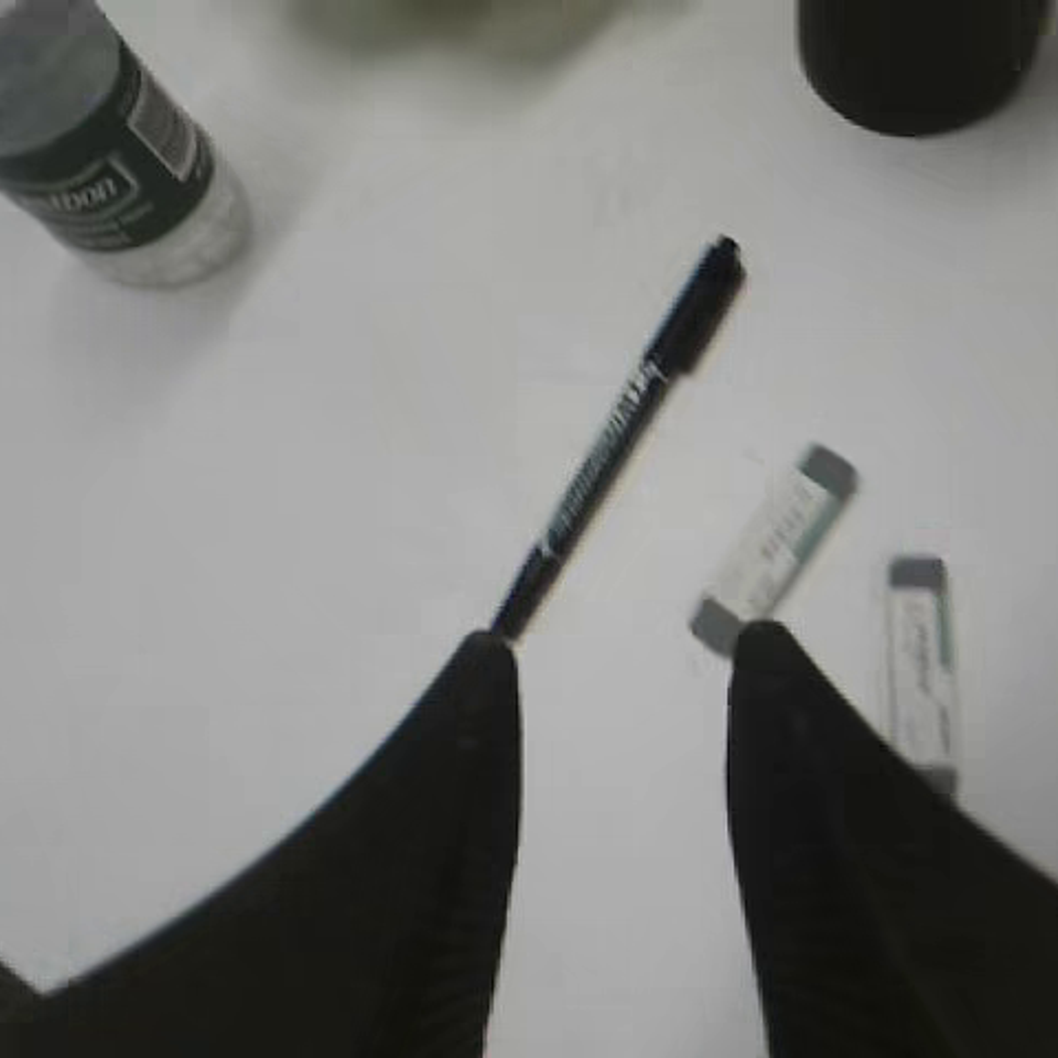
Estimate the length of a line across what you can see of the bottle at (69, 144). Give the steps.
Actual size: about 5.1 cm
Edges: (22, 205), (136, 60)
Size in the image = sqrt((136 - 22)^2 + (205 - 60)^2) = 184 px
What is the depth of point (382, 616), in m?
0.308
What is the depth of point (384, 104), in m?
0.352
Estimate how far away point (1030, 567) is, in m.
0.292
